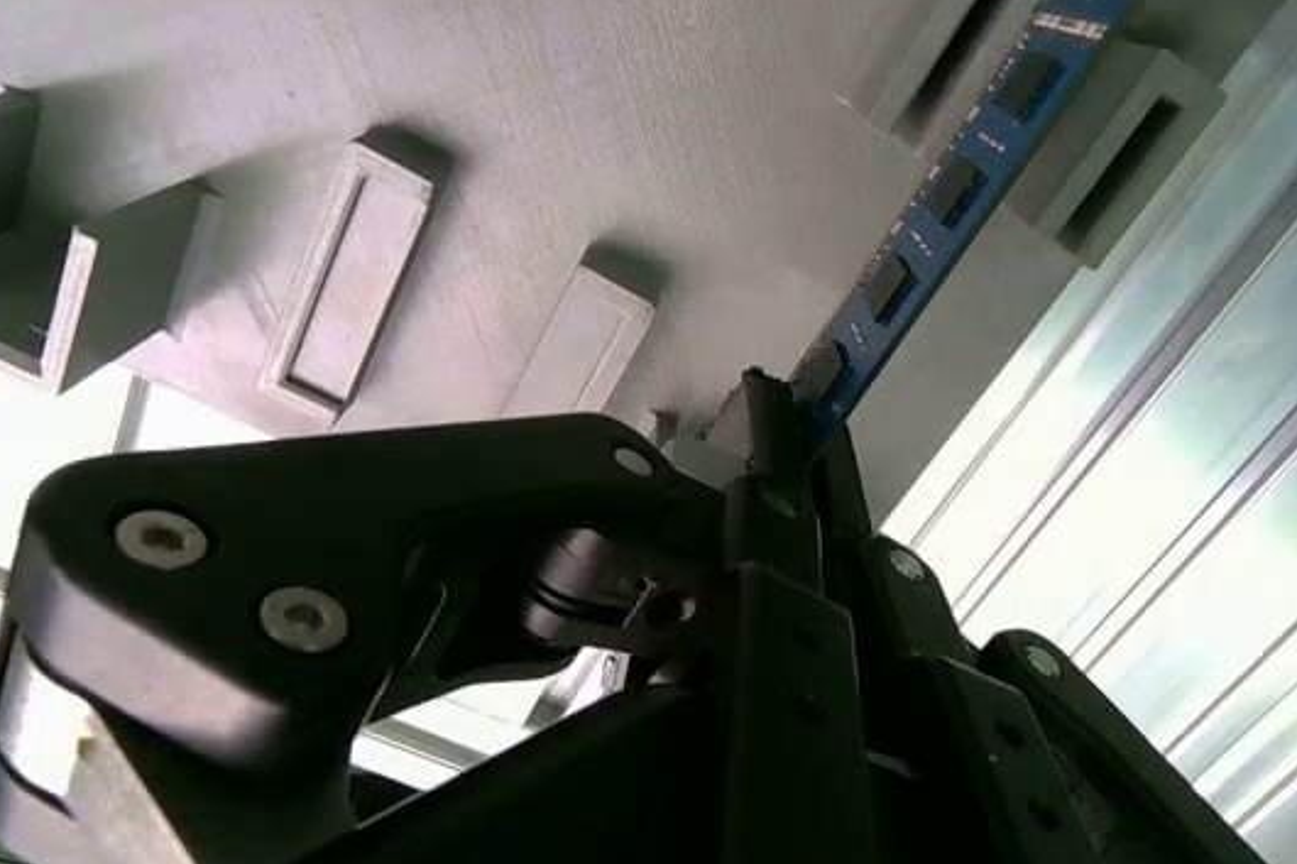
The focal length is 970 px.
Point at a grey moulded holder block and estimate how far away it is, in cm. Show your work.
Position in the image: (348, 285)
Endpoints: (298, 407), (405, 139)
Span in pixels = √((405 - 298)² + (407 - 139)²) = 289 px
Physical span ≈ 5.9 cm
Depth = focal length × physical span / span in pixels = 970 × 5.9 / 289 = 19.8 cm
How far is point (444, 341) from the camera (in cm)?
20.6
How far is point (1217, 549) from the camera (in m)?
0.240
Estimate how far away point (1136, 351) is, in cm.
21.5
